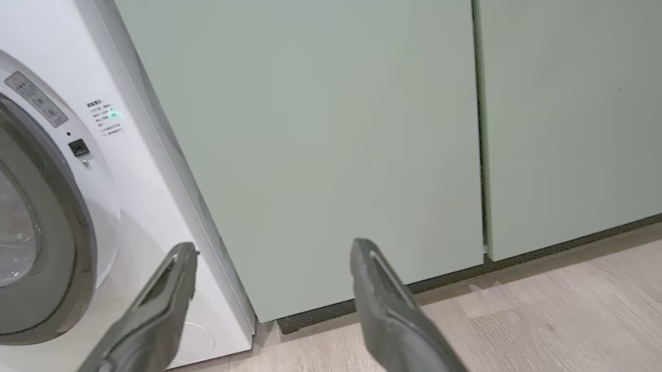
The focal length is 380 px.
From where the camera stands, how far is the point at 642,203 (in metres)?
0.708

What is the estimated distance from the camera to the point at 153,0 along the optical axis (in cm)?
41.3

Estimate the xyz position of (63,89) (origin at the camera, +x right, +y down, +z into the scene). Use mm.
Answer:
(-333, -122, 427)

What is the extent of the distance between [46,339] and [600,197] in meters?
0.943

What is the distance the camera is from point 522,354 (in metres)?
0.634

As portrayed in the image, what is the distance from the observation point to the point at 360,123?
53.7 centimetres

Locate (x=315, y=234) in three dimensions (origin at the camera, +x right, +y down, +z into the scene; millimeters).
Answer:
(-25, 77, 608)

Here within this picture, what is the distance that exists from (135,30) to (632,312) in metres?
0.842

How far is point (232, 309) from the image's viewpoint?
0.650 m

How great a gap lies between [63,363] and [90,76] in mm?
567

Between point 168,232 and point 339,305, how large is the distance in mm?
341

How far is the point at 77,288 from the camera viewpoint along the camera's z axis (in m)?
0.525

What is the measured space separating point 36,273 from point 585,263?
95.7 centimetres

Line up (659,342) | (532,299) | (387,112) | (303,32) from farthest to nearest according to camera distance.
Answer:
(532,299)
(659,342)
(387,112)
(303,32)

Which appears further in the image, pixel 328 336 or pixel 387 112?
pixel 328 336

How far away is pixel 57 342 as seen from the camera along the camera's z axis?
2.026ft

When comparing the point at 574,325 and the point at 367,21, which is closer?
the point at 367,21

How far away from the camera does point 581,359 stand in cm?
60.7

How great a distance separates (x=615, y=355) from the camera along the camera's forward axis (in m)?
0.603

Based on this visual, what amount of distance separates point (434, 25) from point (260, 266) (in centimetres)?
43.2

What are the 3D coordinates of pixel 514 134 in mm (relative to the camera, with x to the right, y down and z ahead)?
(265, -75, 596)

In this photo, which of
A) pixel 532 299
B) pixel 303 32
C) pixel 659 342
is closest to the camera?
pixel 303 32

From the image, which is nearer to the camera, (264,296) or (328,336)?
(264,296)
